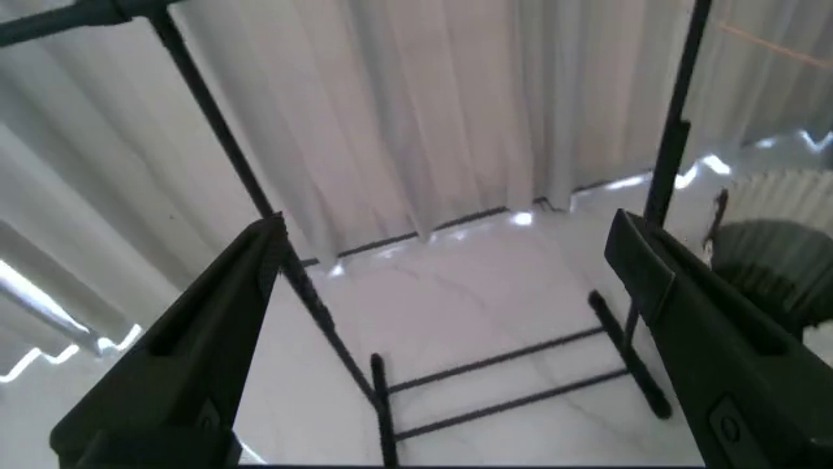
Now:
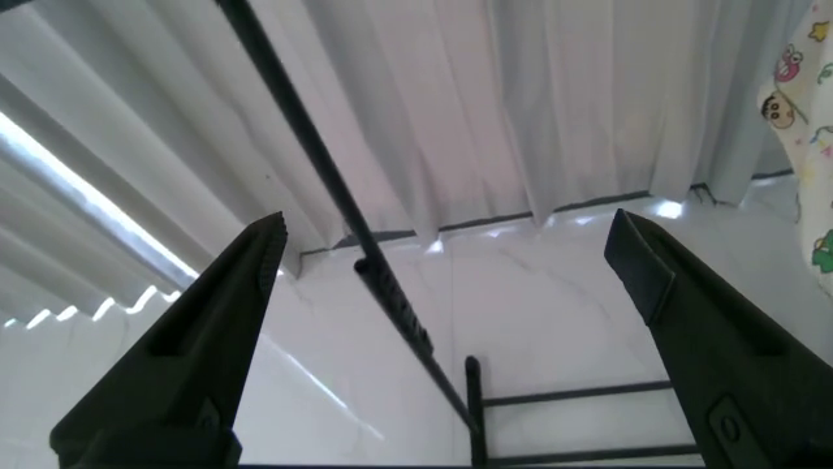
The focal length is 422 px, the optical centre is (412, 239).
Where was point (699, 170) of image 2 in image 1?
[537, 187]
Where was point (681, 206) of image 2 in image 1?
[530, 216]
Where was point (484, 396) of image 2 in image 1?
[388, 385]
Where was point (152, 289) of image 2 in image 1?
[35, 352]
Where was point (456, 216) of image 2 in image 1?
[352, 242]
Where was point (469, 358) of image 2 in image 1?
[373, 355]
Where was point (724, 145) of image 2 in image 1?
[549, 166]
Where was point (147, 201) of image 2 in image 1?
[40, 247]
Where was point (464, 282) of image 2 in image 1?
[364, 296]
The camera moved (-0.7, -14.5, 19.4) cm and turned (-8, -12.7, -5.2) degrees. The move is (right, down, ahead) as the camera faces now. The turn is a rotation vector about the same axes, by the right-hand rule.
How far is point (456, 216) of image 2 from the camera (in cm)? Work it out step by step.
Same point in image 1: (352, 242)
Lens distortion: small
Corrected for the turn = (352, 242) rotated by (8, 12.7, 5.2) degrees = (449, 182)
Shift in y = 182 − 216 = -34 px
Pixels from centre = 182 − 239 = -57 px
Depth = (focal length × move down − pixels from centre × move ahead) ÷ shift = (422 × (-14.5) − (-57) × 19.4) ÷ (-34) = (-6119 − (-1105.8)) ÷ (-34) = -5013.2 ÷ (-34) = 147.4 cm
